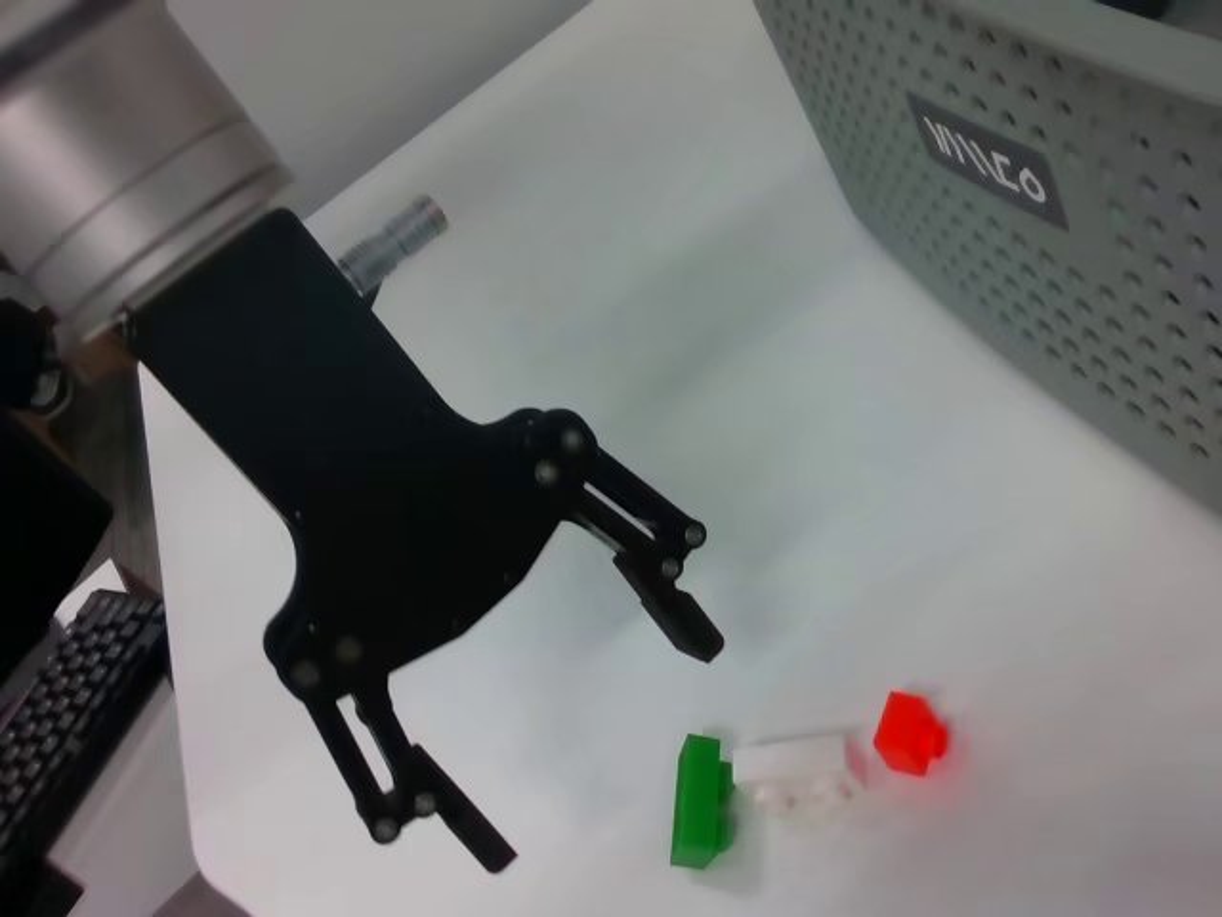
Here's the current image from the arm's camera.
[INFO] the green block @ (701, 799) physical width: 1.4 cm.
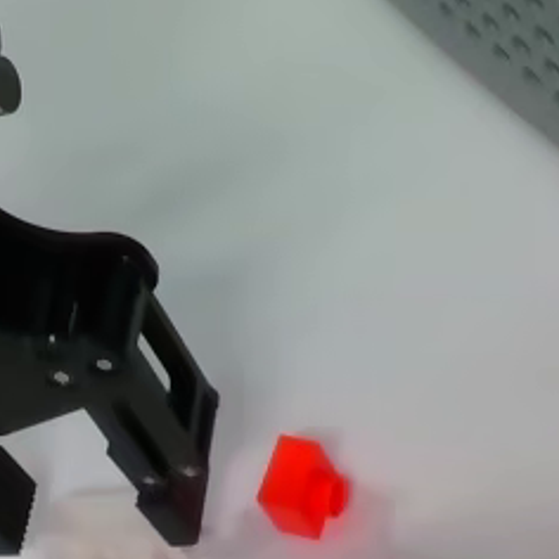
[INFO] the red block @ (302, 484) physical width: 1.8 cm.
